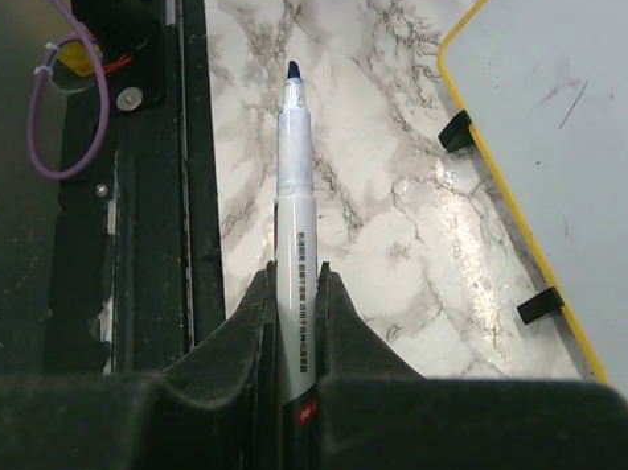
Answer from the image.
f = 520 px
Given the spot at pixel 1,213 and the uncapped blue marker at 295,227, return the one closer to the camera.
the uncapped blue marker at 295,227
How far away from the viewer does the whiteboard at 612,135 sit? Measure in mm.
297 mm
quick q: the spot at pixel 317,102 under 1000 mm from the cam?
yes
